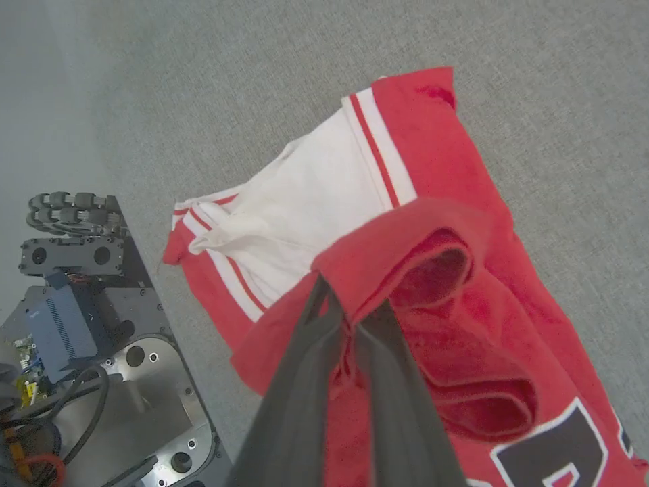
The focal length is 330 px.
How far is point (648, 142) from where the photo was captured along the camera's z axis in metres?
0.162

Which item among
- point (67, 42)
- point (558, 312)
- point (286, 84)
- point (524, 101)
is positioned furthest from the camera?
point (67, 42)

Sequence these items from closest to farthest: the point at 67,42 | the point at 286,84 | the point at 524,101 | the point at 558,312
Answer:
the point at 558,312
the point at 524,101
the point at 286,84
the point at 67,42

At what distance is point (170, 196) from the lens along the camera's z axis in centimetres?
22.4

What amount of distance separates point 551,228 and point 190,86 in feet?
0.769

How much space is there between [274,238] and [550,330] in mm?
141

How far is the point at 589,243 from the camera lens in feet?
0.523

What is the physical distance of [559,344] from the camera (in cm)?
14.9

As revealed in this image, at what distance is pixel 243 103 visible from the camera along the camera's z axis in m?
0.212

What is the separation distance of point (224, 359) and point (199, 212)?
8.9cm

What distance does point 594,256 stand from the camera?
15.8cm

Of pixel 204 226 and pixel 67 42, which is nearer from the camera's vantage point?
pixel 204 226

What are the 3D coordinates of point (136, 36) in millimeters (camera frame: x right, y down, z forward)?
(-138, -152, 243)

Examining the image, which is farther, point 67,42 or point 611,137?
point 67,42

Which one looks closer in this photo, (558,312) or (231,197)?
(558,312)

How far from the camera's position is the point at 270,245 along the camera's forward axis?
0.585 feet

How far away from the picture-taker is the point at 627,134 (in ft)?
0.537

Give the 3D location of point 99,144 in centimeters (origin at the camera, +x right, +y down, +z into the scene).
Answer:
(-16.8, -7.4, 25.1)

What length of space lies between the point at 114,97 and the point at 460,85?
0.240m

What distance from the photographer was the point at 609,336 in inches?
6.02

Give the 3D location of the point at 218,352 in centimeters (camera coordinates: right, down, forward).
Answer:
(-6.4, 6.6, 20.4)

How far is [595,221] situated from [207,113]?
0.232m

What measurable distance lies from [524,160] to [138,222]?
0.243 meters
